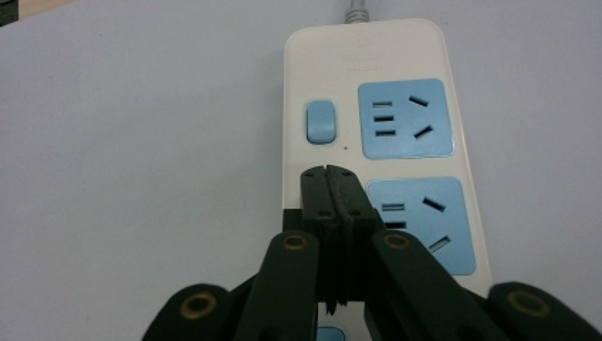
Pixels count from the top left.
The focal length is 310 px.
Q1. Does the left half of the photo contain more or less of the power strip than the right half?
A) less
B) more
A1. A) less

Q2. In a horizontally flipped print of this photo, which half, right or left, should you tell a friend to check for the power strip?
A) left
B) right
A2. A) left

